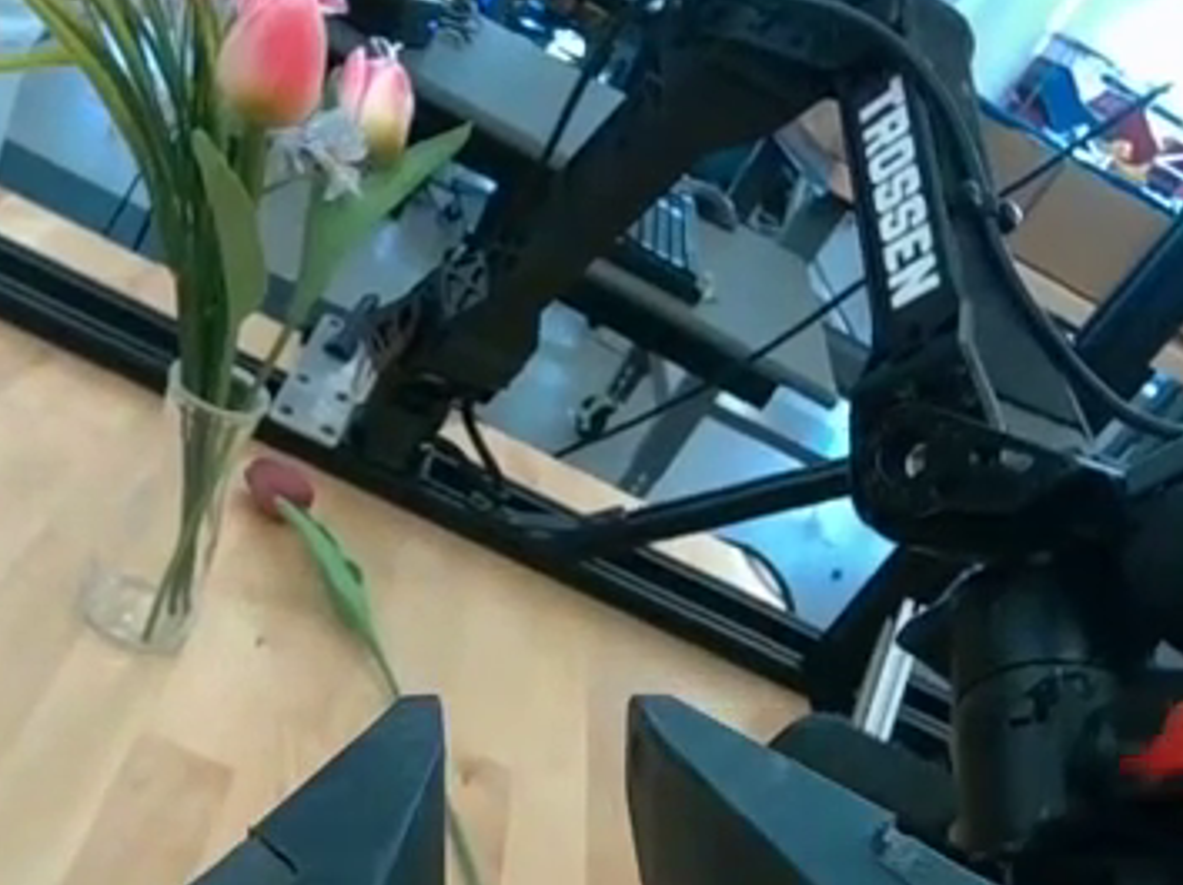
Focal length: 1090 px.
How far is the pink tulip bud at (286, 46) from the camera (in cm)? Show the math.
True size ≈ 3.1 cm
Opposite edges: (222, 46), (325, 46)
Size in pixels = 325 − 222 = 103 px
Distance from the camera = focal length × true size / size in pixels = 1090 × 3.1 / 103 = 32.8 cm
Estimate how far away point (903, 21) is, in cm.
40.6
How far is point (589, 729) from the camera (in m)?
0.66
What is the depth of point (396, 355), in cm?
69.7
